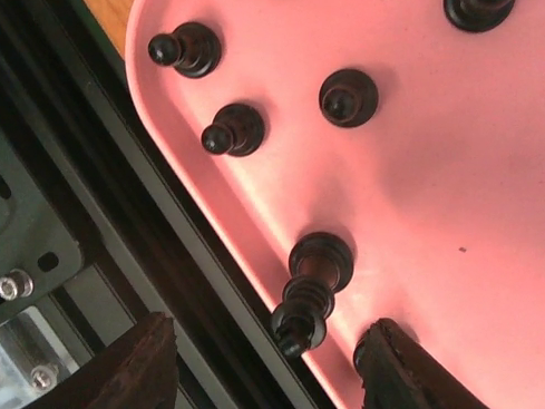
Question: Need depth of the surface at column 206, row 256 from the camera. Report lengths in inches.
Answer: Roughly 6.5 inches

Question: what is distance of the surface at column 80, row 13 to the camera
Report lengths in inches.
Answer: Roughly 5.7 inches

Question: Which sits further from the lens, the surface at column 288, row 319 or the surface at column 36, row 220?
Answer: The surface at column 36, row 220

